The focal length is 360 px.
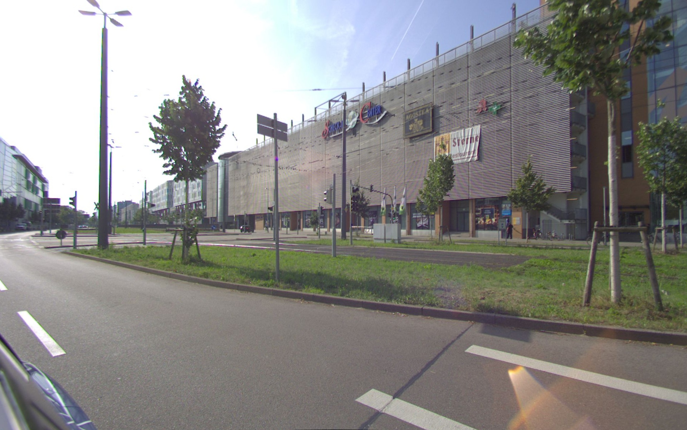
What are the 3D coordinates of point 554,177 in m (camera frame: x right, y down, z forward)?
(22.49, -3.69, 37.08)

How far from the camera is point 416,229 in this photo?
50864 mm

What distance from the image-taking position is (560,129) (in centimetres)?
3687

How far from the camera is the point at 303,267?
34.9 ft

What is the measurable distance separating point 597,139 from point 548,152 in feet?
20.0

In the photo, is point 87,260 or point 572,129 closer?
point 87,260

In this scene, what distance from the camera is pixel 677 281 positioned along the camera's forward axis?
826cm

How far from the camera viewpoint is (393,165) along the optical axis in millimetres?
54483

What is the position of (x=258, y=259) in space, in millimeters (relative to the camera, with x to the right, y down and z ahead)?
(-2978, 1688, 13430)

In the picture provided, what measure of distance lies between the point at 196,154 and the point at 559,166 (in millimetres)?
35259

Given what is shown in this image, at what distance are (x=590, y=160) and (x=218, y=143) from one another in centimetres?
4037

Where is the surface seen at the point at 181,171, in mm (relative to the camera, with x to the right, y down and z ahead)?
(-5217, -1364, 11859)

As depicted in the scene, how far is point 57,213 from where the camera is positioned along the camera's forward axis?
52092 mm

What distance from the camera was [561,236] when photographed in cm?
3653

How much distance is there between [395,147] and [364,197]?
10571mm

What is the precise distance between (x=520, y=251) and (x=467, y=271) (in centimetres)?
869

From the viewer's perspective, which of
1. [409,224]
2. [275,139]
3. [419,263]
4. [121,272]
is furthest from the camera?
[409,224]

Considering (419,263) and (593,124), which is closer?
(419,263)

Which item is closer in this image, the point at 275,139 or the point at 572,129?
the point at 275,139

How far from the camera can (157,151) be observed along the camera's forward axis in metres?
11.9

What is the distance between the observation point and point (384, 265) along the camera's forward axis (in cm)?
1141

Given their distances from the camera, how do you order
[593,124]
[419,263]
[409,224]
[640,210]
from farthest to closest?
[409,224], [593,124], [640,210], [419,263]

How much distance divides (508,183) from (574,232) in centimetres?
799
